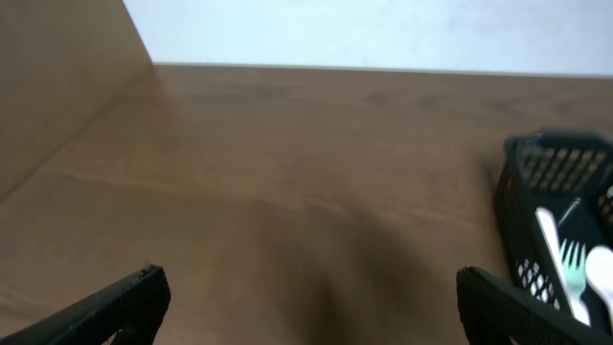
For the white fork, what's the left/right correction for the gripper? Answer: right by 27.0 centimeters
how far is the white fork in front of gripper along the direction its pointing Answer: about 17.1 centimeters
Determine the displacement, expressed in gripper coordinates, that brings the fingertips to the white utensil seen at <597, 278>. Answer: right by 28.1 centimeters; down by 15.2 centimeters; forward by 15.5 centimeters
